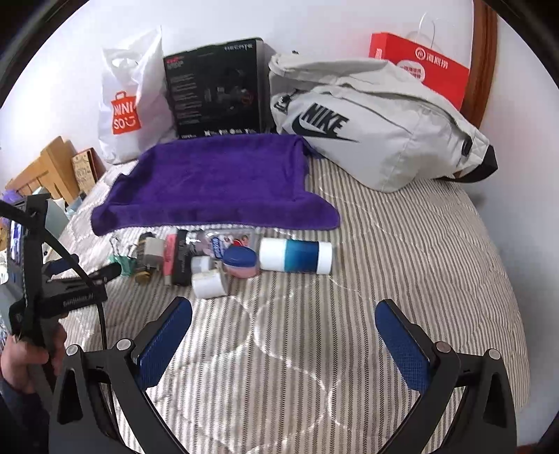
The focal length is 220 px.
1. Identify the one closer to the camera: the grey-and-white striped quilted bedcover at (401, 251) or the plush purple towel at (216, 181).
the grey-and-white striped quilted bedcover
2. In this picture, how far from the camera is the point at (313, 327)?
199 millimetres
3. Compute the depth of the point at (324, 213) in camera coordinates.
271 millimetres
4. Let me know the depth of the point at (319, 311).
210 millimetres
5. What's the distance to the point at (211, 130) from the camera position?
440 millimetres
6. What's the distance to the point at (117, 143) from the camera position?
368 millimetres
7. How far do you reckon the plush purple towel at (216, 181) is from the grey-and-white striped quilted bedcover at (401, 251)?
304 millimetres
8. What's the z-distance of the point at (349, 79) from the camera?
286 millimetres
